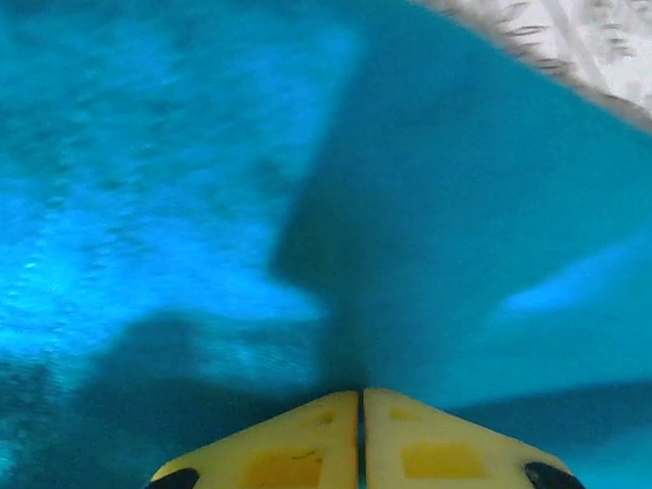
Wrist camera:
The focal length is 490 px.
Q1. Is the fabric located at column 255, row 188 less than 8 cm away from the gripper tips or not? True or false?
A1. true

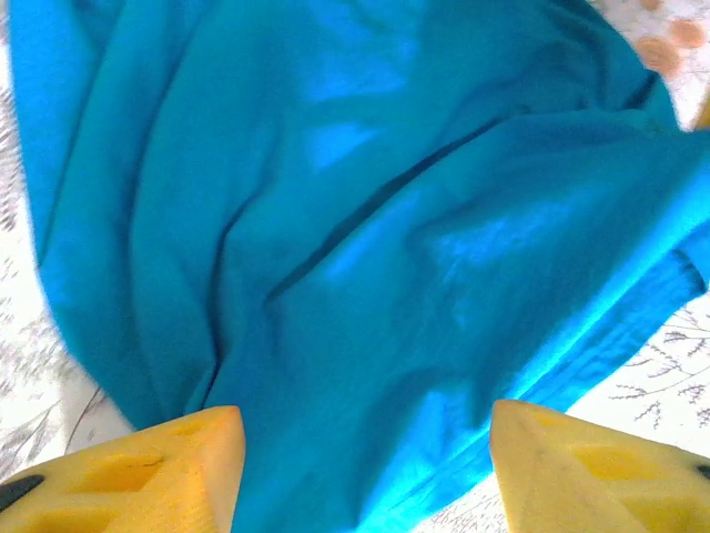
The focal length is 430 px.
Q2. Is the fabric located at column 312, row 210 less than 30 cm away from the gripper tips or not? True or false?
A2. true

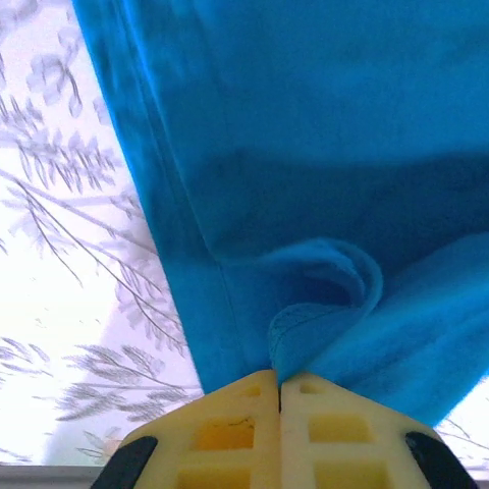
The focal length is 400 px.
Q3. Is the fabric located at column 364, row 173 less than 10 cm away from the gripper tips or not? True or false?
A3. true

